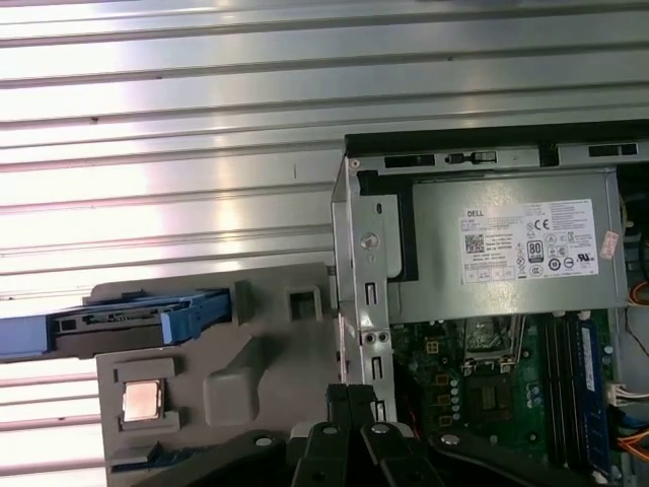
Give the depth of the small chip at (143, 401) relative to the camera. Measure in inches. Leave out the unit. 13.9
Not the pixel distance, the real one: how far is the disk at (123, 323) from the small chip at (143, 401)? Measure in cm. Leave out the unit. 17.0
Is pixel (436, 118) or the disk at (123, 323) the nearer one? disk at (123, 323)
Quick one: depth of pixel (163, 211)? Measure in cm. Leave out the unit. 37.9
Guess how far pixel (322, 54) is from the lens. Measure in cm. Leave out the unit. 38.9
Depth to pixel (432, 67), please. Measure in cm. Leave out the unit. 39.1
